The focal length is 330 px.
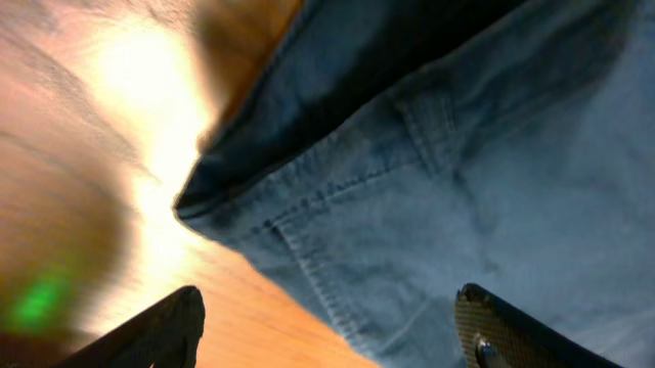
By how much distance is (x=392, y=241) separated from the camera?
162mm

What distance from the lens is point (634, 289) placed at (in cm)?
23.2

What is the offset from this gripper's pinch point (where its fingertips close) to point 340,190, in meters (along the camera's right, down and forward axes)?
(0.005, -0.031, 0.042)

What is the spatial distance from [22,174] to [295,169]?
92 mm

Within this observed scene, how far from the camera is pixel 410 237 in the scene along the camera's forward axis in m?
0.16

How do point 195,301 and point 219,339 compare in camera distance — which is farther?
point 219,339

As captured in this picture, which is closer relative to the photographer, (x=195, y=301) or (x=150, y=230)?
(x=195, y=301)

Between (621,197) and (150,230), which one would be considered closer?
(150,230)

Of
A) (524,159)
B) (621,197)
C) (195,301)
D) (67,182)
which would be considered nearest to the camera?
(195,301)

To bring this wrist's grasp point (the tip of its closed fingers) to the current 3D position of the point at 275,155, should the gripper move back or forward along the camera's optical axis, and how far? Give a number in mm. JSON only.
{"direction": "forward", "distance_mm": 29}

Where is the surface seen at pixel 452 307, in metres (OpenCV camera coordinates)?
(0.075, 0.075, 0.203)

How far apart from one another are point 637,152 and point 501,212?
69 mm

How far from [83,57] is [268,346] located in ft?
0.55

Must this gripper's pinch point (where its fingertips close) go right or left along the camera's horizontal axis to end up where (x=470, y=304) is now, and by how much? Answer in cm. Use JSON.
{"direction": "right", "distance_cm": 3.8}

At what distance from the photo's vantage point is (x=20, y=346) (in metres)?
0.16

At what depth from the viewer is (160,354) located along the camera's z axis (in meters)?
0.07

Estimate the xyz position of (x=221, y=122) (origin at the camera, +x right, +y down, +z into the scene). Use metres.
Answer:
(-0.037, -0.021, 0.113)

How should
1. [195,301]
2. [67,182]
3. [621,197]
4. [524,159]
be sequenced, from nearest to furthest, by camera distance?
[195,301]
[67,182]
[524,159]
[621,197]

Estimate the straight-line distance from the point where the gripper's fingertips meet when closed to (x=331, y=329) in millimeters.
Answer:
112

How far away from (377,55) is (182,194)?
8.7cm

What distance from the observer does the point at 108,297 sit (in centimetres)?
14.9

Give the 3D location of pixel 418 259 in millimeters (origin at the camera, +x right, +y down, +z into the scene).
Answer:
(45, 38, 171)

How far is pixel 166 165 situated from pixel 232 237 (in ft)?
0.13

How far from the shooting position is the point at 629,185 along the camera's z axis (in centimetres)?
17.2

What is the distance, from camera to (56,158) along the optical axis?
109 millimetres

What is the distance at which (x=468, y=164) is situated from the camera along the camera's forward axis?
144 mm

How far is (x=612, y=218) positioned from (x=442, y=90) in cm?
14.4
